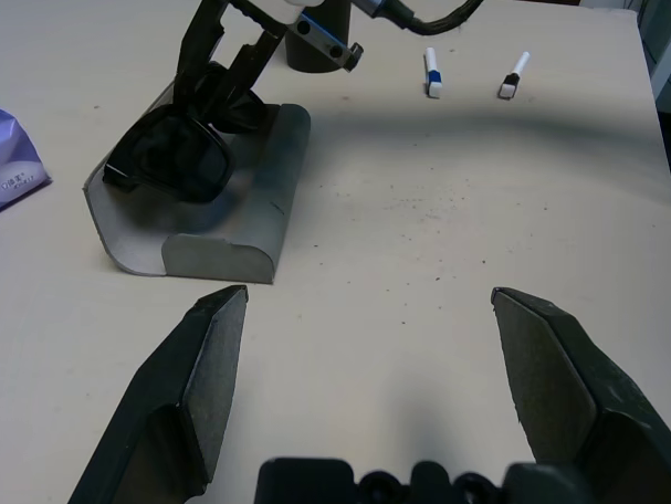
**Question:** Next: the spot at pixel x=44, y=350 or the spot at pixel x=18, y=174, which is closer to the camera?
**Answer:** The spot at pixel x=44, y=350.

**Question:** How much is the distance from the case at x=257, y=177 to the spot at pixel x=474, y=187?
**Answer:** 13.7cm.

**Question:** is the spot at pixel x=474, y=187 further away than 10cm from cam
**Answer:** Yes.

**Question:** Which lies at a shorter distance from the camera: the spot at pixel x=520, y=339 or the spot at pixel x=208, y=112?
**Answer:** The spot at pixel x=520, y=339.

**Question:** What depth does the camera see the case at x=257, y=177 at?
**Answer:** 23.9cm.

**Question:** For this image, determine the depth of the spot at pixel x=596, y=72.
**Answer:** 42.0cm.

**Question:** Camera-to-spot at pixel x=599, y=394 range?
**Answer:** 7.5cm.

